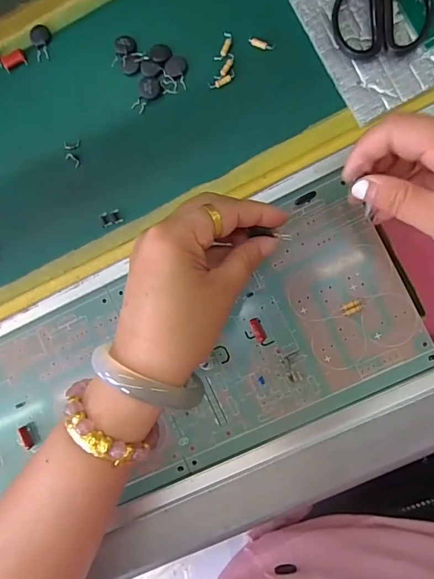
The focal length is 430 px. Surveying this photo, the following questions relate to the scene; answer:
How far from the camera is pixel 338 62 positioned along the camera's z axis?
27.8 centimetres

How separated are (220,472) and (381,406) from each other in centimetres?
11.7

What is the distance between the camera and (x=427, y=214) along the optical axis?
0.22 metres

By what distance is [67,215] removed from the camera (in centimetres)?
30.6

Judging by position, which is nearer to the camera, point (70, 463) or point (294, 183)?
point (70, 463)

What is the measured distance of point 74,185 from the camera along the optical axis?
1.006 feet

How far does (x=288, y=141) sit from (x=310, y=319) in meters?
0.12

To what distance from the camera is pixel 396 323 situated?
0.29m

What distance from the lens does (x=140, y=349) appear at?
211mm

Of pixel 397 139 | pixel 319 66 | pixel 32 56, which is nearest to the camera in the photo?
pixel 397 139

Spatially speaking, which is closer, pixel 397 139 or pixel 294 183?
pixel 397 139

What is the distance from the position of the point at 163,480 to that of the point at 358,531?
0.15 m

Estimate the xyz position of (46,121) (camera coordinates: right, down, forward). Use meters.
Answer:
(-0.123, -0.121, 0.311)

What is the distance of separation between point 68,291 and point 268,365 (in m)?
0.15

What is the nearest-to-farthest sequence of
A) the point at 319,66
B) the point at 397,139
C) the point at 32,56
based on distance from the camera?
1. the point at 397,139
2. the point at 319,66
3. the point at 32,56

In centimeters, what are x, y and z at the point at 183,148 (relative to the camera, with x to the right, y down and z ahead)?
(-2.4, -9.8, 29.8)

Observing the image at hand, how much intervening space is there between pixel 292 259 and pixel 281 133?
0.284 feet

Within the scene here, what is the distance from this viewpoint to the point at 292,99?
11.50 inches

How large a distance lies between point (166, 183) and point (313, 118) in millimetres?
109

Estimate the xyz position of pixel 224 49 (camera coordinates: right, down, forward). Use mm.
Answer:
(5, -164, 294)

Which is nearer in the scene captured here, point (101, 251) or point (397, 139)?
point (397, 139)

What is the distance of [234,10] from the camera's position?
0.969ft

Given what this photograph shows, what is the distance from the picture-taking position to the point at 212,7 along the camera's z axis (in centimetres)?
29.8
